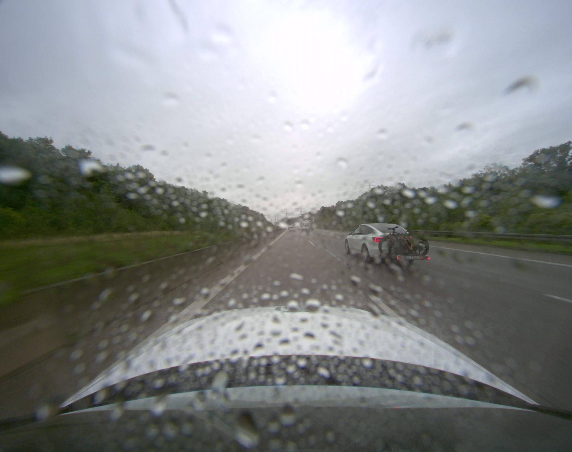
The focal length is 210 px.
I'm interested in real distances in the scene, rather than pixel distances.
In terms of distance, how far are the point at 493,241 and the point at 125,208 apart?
224ft

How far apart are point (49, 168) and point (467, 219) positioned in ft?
211

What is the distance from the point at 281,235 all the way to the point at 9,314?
34.4m

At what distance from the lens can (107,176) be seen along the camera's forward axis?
49.5m

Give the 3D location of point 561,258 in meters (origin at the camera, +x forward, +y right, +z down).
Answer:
(8.55, 10.85, 1.32)

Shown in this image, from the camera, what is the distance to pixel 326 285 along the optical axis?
17.7ft

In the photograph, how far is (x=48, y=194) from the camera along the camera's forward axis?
119 feet

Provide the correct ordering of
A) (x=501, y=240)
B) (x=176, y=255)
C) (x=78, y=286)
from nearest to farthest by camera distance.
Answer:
(x=78, y=286), (x=176, y=255), (x=501, y=240)

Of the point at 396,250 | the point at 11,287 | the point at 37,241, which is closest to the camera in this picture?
the point at 11,287

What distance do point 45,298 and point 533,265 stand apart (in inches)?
484

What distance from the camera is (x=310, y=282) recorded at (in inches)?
227

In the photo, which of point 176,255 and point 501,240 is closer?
point 176,255

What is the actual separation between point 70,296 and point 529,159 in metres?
86.2

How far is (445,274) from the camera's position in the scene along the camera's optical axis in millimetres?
5704

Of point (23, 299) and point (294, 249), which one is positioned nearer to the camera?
point (23, 299)

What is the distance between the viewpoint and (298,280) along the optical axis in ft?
19.5

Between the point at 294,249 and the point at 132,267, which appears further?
the point at 294,249

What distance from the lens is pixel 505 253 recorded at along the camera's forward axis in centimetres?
999

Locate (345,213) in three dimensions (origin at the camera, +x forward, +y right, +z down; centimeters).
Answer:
(7376, 1913, -373)

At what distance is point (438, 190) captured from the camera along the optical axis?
60.2 m

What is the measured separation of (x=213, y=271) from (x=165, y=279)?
2371 millimetres

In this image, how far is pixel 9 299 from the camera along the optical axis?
7.76 feet

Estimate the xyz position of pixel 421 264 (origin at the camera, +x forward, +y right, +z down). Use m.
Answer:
(5.68, 3.49, 1.05)
